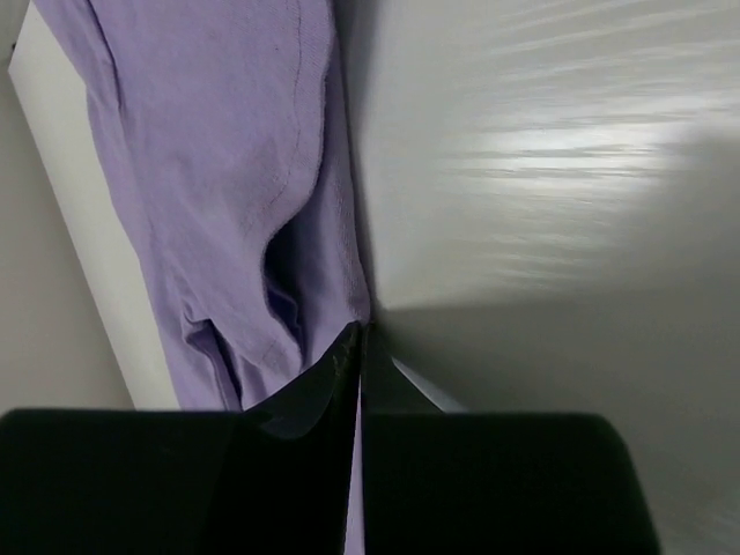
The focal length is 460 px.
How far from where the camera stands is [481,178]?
0.097 m

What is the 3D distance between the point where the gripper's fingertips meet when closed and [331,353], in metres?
0.034

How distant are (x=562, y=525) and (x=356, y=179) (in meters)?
0.109

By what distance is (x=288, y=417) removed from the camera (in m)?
0.076

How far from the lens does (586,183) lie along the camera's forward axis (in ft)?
0.266

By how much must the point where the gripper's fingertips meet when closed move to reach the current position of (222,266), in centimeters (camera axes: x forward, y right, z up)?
(3.8, -5.9, 2.2)

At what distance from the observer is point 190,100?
0.171 metres

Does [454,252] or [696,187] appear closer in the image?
[696,187]

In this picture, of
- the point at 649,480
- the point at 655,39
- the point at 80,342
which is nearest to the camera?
the point at 655,39

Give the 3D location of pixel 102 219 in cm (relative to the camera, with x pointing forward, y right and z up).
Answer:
(41.5, -25.7, 5.1)

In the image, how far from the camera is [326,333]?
0.155m

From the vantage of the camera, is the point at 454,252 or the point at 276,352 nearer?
the point at 454,252

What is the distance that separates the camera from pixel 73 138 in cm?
39.6

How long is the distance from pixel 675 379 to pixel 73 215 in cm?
63.6

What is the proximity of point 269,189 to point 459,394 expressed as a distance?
85 mm

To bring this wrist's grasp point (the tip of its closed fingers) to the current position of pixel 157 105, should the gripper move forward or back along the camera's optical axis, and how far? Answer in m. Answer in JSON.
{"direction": "forward", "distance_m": 0.046}

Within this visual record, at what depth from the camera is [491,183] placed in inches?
3.75

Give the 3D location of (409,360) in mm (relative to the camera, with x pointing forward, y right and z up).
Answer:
(136, 9, -26)

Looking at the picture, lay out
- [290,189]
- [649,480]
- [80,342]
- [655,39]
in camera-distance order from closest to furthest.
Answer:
[655,39] → [649,480] → [290,189] → [80,342]

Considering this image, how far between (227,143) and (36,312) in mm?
657

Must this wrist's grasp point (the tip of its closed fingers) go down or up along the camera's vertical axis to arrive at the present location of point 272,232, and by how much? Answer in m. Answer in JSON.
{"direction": "up", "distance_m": 0.033}

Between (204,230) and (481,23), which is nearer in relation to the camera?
(481,23)

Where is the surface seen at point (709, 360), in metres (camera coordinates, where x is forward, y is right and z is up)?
(0.075, 0.055, -0.014)

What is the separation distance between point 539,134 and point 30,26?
47.1 centimetres

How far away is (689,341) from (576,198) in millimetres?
31

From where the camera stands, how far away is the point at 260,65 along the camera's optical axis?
0.131 metres

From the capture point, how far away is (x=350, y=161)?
0.126 m
